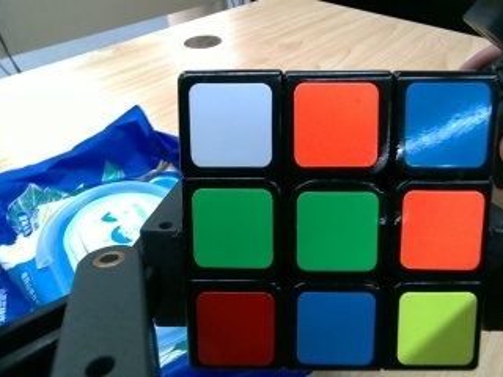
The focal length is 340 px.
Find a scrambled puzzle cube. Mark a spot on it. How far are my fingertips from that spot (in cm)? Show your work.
Where the fingertips would meet: pixel (310, 211), depth: about 11.4 cm
Scrambled puzzle cube: pixel (338, 159), depth: about 6.8 cm
Ahead = object depth - fingertip depth = 6.8 - 11.4 = -4.6 cm
Right of the fingertips: about 0.2 cm
Down from the fingertips: about -1.3 cm
Straight-line distance = sqrt(ahead^2 + right^2 + down^2) = sqrt((-4.6)^2 + 0.2^2 + (-1.3)^2) = 4.8 cm
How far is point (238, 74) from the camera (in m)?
0.067
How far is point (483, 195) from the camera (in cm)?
6.8
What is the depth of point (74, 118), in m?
0.312
